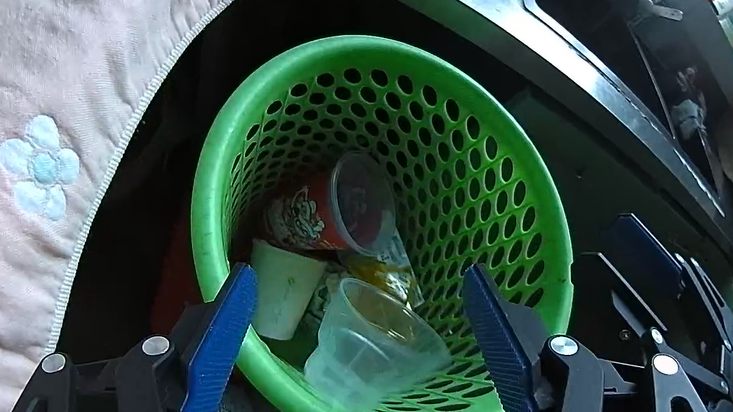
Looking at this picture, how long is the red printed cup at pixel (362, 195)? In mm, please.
Around 113 mm, longest side.

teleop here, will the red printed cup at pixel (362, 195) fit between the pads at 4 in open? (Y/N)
Y.

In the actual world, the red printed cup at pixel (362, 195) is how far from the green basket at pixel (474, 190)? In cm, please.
Roughly 10.3 cm in a straight line.

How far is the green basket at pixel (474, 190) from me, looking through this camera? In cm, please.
Roughly 33.4 cm.

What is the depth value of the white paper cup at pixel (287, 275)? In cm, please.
I'd say 32.5 cm.

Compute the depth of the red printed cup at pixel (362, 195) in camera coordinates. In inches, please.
The camera is 13.7 in from the red printed cup at pixel (362, 195).

